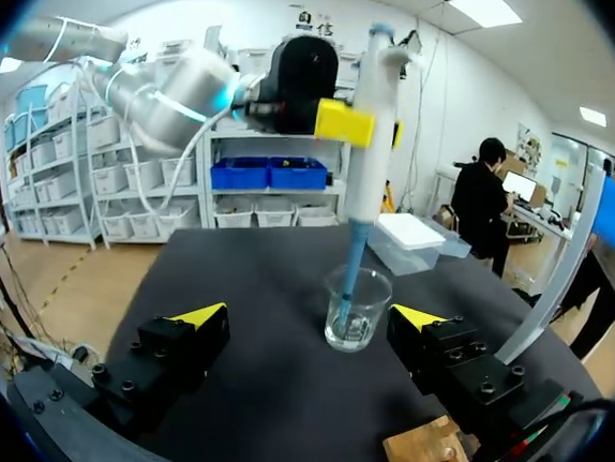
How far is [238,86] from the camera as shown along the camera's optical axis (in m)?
0.29

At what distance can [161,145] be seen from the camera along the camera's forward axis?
265 mm

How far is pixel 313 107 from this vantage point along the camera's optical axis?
0.19 m

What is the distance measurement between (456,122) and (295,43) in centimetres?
293.9

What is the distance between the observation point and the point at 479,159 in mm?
1207

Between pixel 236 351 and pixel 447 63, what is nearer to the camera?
pixel 236 351

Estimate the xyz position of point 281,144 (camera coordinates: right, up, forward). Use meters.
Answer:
(-0.247, 0.811, 2.001)

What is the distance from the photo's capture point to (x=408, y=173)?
90.71 inches

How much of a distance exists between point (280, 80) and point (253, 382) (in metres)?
0.30

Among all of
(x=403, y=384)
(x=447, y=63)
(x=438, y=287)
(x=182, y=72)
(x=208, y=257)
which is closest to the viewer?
(x=403, y=384)

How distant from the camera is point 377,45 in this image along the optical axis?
104 millimetres

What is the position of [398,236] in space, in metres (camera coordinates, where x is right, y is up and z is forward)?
(0.153, -0.009, 0.362)

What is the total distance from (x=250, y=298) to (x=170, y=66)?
72.66 inches

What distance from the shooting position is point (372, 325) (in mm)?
215

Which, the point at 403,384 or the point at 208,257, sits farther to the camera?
the point at 208,257

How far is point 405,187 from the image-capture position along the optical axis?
237.0 centimetres

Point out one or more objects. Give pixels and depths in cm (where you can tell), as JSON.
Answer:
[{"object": "beaker", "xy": [356, 311]}, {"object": "wooden block", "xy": [429, 461]}, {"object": "pipette", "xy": [368, 181], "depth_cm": 15.1}]

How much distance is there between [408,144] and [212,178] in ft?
6.51
